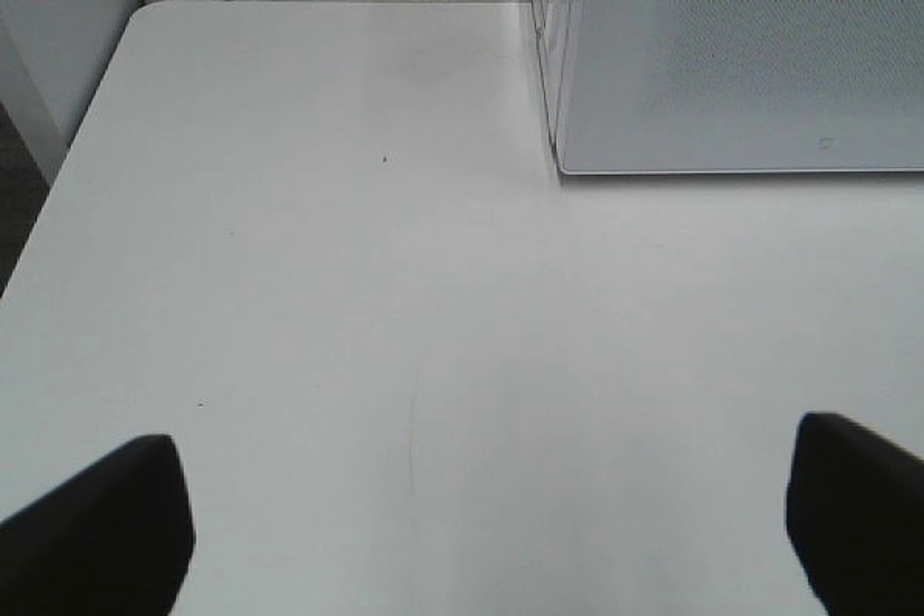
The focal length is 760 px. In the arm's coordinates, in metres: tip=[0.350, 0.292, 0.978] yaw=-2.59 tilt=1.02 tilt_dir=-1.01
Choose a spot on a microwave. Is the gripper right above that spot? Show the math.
Microwave: at (740, 77)
Where the gripper would land: below the picture
Error right in the picture ≈ 0.158 m
Error up in the picture ≈ 0.375 m
Picture right, in the arm's axes = (cos(yaw), sin(yaw)) = (cos(-2.59), sin(-2.59)) = (-0.852, -0.524)
Picture up, in the arm's axes = (-sin(yaw), cos(yaw)) = (0.524, -0.852)
Move = error right · picture right + error up · picture up = 0.158 · (-0.852, -0.524) + 0.375 · (0.524, -0.852) = (0.062, -0.402) m
New position = tip + move = (0.350, 0.292) + (0.062, -0.402) = (0.412, -0.110) m
Distance to move = √(0.062² + (-0.402)²) = 0.407 m
Lined up (within 0.02 m)? 0.407 ≥ 0.02, so no
